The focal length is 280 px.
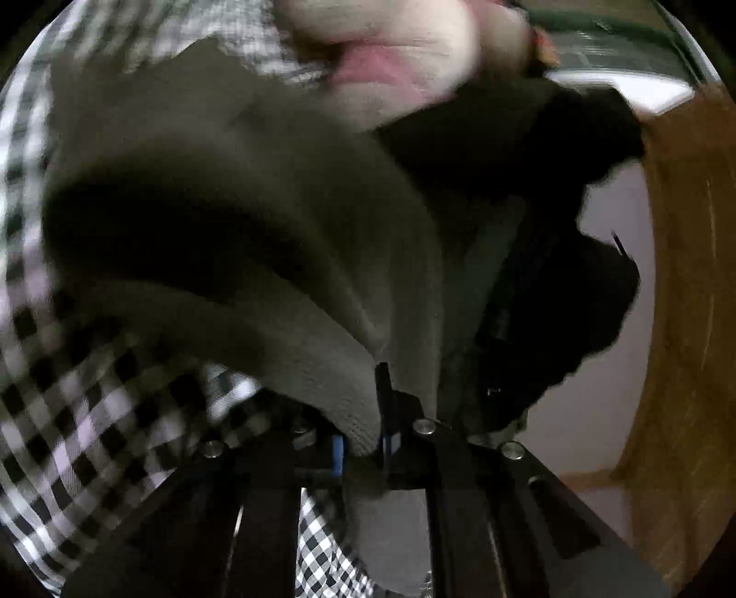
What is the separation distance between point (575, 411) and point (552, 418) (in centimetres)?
12.8

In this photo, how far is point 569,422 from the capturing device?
1.058m

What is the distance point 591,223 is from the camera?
30.81 inches

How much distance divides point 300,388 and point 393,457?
3.6 centimetres

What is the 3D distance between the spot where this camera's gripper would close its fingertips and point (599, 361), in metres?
1.308

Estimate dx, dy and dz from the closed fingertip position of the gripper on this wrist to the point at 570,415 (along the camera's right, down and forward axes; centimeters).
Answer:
(101.2, 49.2, 91.6)

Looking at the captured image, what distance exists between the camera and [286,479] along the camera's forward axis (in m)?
0.064

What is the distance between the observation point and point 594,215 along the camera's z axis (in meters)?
0.767

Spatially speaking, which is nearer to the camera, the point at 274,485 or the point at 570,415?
the point at 274,485

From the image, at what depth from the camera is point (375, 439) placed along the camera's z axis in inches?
3.45

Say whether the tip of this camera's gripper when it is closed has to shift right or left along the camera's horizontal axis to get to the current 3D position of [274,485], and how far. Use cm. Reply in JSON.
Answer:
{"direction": "left", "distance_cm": 2.3}

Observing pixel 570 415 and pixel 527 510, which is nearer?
pixel 527 510

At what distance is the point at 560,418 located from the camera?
3.542ft

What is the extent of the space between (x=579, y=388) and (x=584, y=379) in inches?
2.16

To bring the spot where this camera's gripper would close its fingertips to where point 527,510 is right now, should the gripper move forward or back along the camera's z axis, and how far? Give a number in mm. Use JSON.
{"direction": "back", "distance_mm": 83}

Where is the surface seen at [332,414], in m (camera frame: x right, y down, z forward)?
(-0.010, 0.034, 0.085)

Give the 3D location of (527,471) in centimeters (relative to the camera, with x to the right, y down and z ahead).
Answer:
(4.6, 4.6, 6.0)

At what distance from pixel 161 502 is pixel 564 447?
66.68 inches

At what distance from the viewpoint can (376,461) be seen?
87 mm

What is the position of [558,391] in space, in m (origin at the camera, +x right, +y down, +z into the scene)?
(0.906, 0.389, 1.055)

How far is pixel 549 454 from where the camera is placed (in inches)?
45.44

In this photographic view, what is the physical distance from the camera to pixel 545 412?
1.115 metres

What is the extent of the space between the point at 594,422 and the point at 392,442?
1547 millimetres
